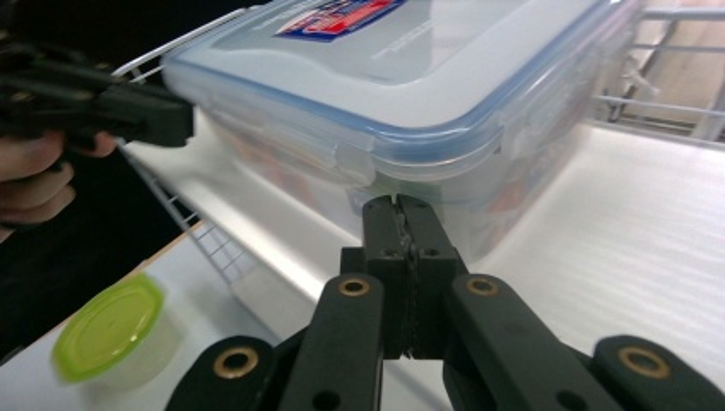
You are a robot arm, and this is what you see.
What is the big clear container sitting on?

It's on a white shelf surface with wire racking around it.

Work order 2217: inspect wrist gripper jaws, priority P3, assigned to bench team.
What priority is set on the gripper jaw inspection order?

The gripper jaw inspection is set to priority P3.

Work out how far point column 476, row 17 is from the camera's viewpoint. Measure in millimetres.

127

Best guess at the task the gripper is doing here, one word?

Grasping

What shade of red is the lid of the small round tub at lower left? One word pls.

Green

